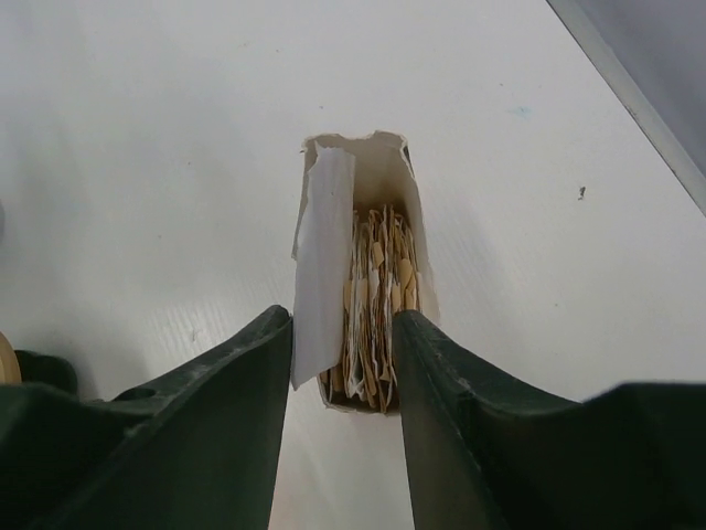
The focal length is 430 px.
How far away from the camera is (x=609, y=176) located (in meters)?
0.343

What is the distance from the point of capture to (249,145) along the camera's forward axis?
377 mm

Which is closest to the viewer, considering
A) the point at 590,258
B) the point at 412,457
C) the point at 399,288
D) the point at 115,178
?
the point at 412,457

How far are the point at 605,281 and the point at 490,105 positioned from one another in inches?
6.71

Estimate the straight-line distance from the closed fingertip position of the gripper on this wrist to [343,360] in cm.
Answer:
6.0

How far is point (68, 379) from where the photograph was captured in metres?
0.330

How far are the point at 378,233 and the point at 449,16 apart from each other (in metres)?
0.273

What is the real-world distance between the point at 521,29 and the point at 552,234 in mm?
194

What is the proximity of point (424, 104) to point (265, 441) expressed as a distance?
0.336m

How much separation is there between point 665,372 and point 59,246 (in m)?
0.484

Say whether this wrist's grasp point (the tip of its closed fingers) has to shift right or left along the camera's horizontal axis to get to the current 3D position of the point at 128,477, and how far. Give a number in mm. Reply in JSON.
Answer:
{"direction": "left", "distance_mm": 21}

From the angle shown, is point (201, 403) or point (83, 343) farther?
point (83, 343)

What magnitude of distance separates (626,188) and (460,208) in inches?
5.15

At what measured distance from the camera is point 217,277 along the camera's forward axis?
34.8 centimetres

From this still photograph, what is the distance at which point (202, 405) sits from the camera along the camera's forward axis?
6.5 cm

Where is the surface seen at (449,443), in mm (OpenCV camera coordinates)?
(16, 29, 69)

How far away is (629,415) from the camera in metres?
0.032

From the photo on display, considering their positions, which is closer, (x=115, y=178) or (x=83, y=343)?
(x=83, y=343)

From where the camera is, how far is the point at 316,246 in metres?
0.181

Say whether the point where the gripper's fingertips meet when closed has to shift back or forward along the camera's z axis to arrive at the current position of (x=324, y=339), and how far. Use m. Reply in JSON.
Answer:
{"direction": "forward", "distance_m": 0.023}

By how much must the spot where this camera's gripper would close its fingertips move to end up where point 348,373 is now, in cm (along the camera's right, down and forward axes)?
(0.1, 3.4, 5.2)

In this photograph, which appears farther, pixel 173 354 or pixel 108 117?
pixel 108 117

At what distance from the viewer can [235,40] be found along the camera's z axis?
408mm

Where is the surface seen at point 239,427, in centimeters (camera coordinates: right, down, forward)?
(-2.0, 3.0, 7.8)

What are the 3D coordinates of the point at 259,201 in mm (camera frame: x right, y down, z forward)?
(-76, -50, 362)

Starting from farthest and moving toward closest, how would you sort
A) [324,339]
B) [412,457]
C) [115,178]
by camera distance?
[115,178] > [324,339] > [412,457]

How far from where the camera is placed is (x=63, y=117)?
15.80 inches
